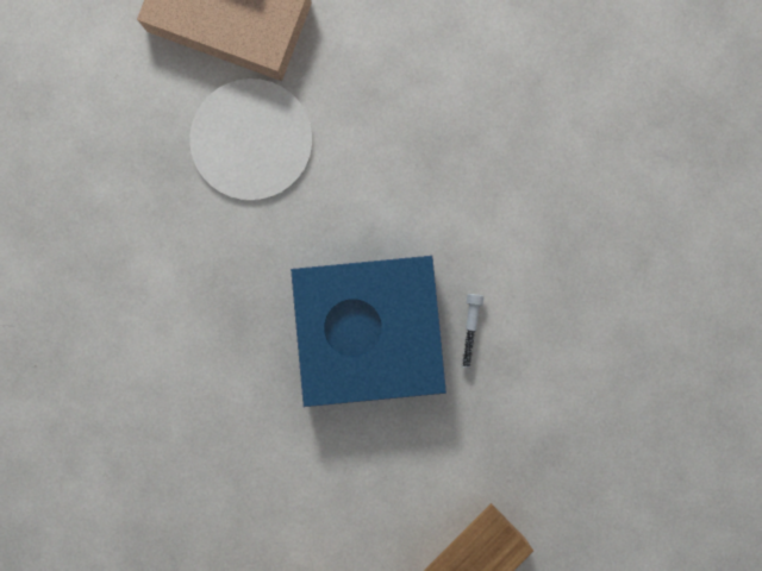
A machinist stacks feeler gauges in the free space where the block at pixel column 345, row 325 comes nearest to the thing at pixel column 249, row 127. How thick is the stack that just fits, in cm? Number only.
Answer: 5.9
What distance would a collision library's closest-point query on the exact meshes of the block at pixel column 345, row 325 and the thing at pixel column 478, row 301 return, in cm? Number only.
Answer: 1.4
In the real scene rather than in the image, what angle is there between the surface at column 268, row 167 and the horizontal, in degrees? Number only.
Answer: 0
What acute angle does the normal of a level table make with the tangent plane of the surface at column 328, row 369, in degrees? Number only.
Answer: 90
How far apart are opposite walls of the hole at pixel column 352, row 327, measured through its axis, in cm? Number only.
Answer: 4.1
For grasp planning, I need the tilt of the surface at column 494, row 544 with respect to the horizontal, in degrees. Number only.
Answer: 0
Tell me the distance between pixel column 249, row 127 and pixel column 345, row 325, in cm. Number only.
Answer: 16.5
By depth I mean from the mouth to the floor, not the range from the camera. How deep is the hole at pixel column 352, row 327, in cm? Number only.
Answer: 0.8
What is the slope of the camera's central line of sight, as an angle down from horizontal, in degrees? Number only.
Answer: 88
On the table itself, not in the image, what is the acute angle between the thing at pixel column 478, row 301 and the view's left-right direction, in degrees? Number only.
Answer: 82
